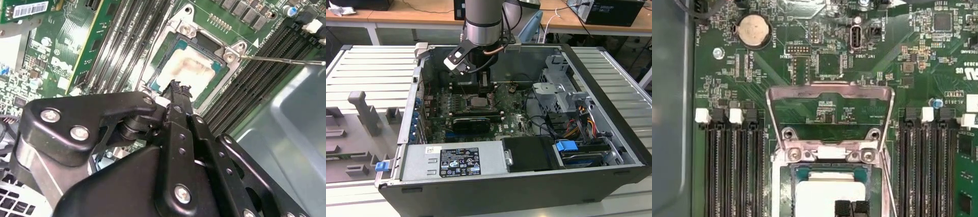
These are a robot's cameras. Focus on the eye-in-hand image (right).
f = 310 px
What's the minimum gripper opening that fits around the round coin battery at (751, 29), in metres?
0.021 metres
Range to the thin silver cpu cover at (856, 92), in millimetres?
200 millimetres
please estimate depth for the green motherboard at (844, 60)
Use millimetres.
201 millimetres
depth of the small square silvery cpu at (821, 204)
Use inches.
7.5 inches
